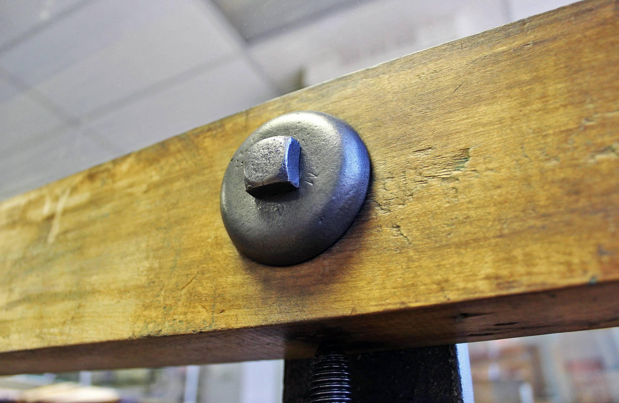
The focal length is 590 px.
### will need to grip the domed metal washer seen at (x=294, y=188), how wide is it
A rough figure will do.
Around 3 inches, I'd say.

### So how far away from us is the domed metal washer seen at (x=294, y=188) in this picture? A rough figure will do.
Its depth is about 10 inches.

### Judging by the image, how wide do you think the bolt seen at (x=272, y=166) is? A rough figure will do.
1 inch or so.

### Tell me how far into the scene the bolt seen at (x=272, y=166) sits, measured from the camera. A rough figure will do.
Looks like 10 inches.

